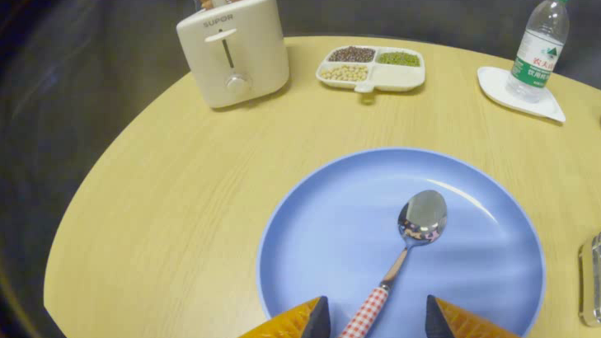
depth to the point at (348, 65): 39.4 centimetres.
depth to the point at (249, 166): 29.5 centimetres.
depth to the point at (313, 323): 11.2 centimetres.
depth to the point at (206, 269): 22.1 centimetres.
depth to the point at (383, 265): 18.3 centimetres.
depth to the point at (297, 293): 18.1 centimetres.
